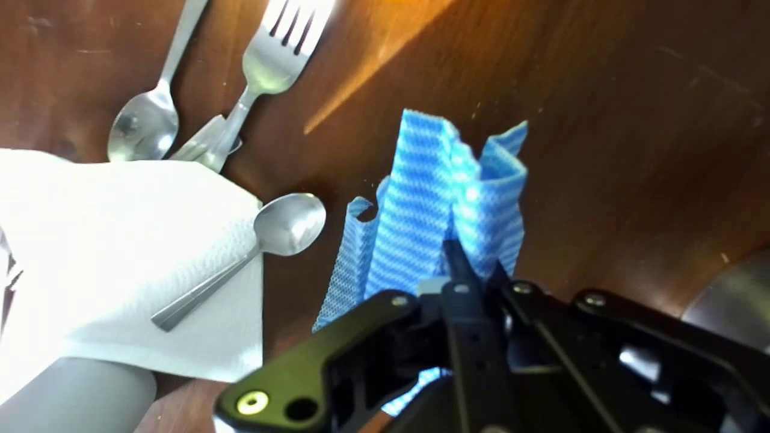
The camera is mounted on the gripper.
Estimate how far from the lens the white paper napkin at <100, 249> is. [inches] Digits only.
10.7
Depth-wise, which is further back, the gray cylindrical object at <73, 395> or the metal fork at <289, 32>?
gray cylindrical object
